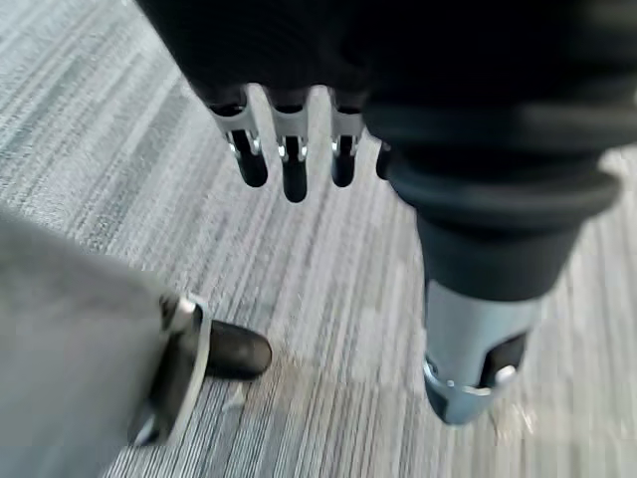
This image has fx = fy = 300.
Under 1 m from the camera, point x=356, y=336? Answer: yes
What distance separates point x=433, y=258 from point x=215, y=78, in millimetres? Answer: Roughly 68 mm in a straight line.
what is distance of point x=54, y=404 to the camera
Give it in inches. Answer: It's 3.0 in away.
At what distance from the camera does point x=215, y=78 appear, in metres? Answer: Somewhere near 0.074 m.
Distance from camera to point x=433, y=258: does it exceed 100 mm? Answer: no
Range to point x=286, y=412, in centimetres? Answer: I'd say 39.1 cm.
